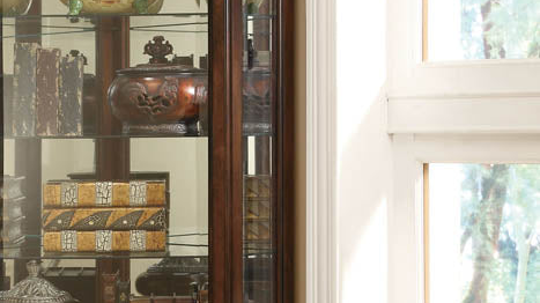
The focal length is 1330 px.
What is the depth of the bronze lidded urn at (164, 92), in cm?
314.1
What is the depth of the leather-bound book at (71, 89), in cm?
315.2
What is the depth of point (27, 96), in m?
3.135
